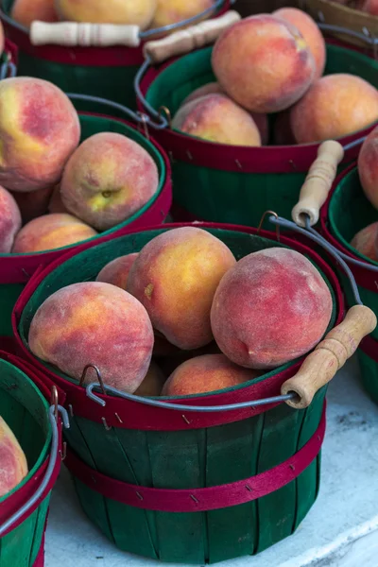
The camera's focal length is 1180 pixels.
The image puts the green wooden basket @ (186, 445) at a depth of 70.0 centimetres.
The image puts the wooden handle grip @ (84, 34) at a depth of 104.2 centimetres.
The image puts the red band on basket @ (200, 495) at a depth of 71.9 centimetres.
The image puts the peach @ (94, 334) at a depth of 71.0 centimetres.
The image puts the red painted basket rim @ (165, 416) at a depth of 68.3 centimetres.
